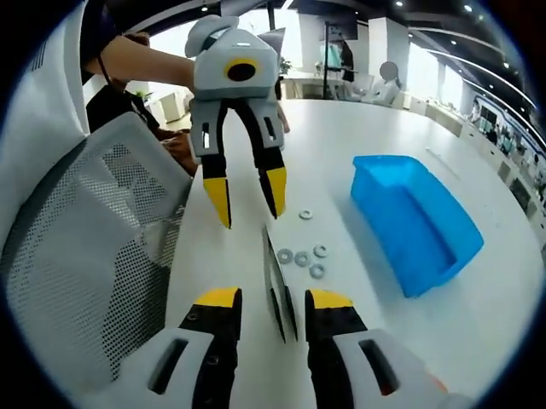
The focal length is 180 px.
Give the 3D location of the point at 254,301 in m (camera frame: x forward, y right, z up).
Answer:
(0.137, -0.017, -0.078)

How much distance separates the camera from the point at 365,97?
1758mm

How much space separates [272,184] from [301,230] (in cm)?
5.9

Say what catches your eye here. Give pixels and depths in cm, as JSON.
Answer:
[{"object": "container", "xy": [418, 217], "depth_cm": 18.7}, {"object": "tweezers", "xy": [275, 282], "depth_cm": 15.0}]

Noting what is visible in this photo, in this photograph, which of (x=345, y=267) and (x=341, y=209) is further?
(x=341, y=209)

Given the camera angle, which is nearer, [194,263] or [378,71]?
[194,263]

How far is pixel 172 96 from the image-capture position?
2.784 m

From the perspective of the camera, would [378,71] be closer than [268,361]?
No

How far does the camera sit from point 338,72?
5.392ft

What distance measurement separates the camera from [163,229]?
0.206m

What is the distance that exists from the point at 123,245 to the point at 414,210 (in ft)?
1.220

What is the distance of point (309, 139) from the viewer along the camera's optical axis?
35.1 cm

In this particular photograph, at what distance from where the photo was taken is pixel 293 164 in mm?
283

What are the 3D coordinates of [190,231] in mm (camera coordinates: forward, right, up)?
(193, -98, -27)

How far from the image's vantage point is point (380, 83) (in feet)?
5.205

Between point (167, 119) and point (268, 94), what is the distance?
4214 millimetres

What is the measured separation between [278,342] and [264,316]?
2.6cm

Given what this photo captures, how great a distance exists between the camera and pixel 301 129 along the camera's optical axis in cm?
39.3
